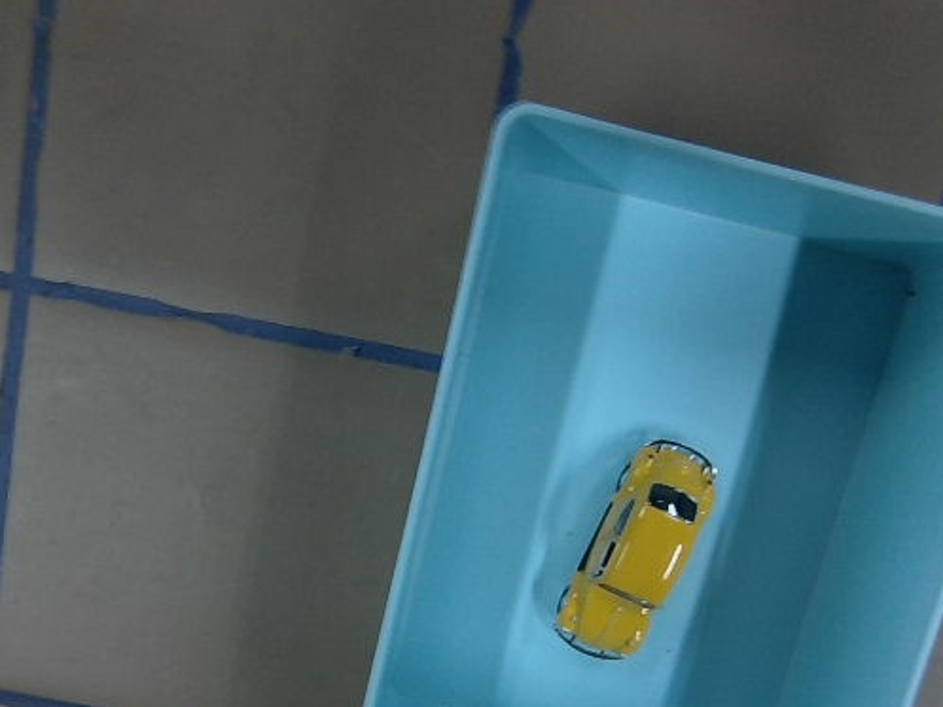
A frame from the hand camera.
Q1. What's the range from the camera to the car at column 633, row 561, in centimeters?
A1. 44.8

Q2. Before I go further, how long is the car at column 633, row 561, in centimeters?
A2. 12.4

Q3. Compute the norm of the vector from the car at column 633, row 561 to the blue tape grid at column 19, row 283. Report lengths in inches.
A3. 14.1

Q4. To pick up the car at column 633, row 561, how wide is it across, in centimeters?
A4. 4.8

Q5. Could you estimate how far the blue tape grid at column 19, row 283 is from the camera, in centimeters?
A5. 47.3

